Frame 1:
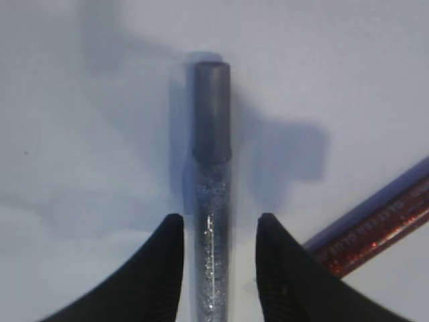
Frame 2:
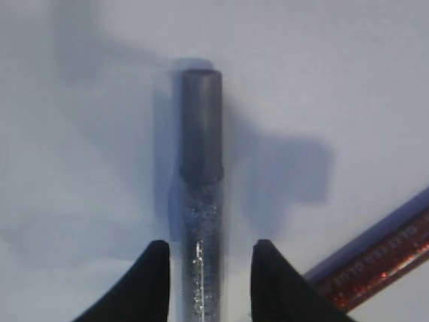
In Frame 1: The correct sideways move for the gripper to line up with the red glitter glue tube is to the right.
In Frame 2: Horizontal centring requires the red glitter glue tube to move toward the left.
